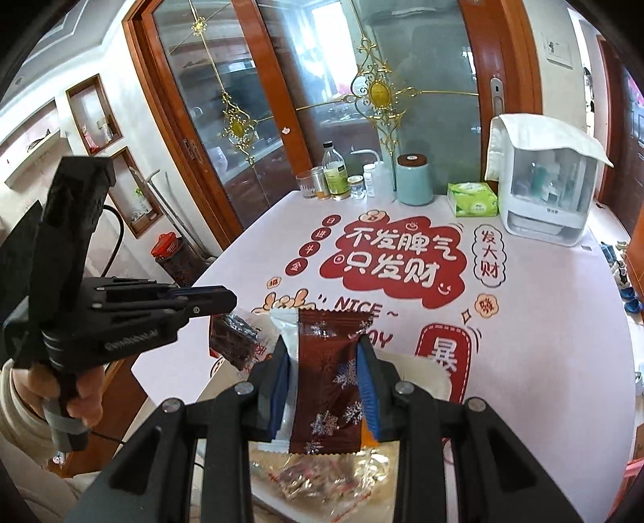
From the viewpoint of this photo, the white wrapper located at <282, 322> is 4 in away.
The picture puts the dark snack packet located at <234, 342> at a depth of 8 in.
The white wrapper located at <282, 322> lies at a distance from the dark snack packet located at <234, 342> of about 4 in.
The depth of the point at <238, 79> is 28 in.
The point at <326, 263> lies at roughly 23 in from the camera.
